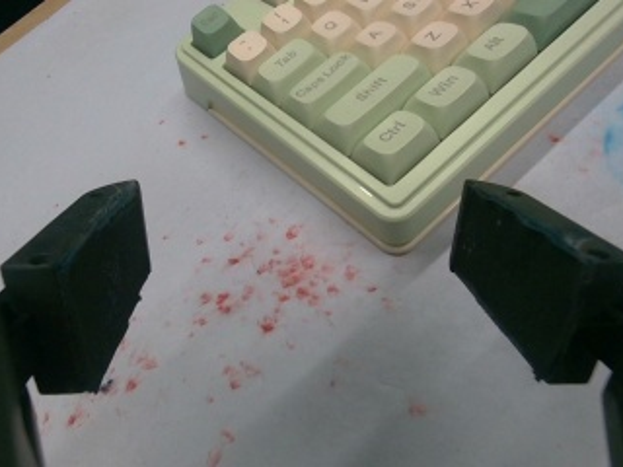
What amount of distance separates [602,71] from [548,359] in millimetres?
130

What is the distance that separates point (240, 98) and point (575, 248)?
0.429ft

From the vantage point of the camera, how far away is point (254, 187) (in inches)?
6.87

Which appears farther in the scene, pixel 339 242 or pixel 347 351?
pixel 339 242

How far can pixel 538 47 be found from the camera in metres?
0.146

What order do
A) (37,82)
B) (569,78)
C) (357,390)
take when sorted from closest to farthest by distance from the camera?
(357,390), (569,78), (37,82)

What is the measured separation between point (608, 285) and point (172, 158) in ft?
0.575

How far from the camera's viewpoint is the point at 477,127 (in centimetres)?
13.6

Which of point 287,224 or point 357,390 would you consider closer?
point 357,390

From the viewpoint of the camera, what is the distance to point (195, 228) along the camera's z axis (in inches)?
6.72

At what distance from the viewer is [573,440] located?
4.22 inches

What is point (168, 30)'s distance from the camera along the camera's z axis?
259 millimetres

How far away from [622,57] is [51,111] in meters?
0.286

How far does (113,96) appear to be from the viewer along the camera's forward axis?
0.237 m

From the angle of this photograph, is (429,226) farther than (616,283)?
Yes

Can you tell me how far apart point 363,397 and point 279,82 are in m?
0.113

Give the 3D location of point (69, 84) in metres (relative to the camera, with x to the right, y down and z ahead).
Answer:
(-0.156, -0.096, 0.258)

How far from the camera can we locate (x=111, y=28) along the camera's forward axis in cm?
28.1

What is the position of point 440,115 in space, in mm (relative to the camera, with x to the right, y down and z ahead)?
(40, -37, 135)

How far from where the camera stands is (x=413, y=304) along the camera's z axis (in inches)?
5.27

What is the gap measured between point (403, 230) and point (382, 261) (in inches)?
0.61

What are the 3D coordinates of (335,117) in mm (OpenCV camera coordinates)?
(8, -38, 140)

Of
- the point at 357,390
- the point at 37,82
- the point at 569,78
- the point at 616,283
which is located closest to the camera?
the point at 616,283
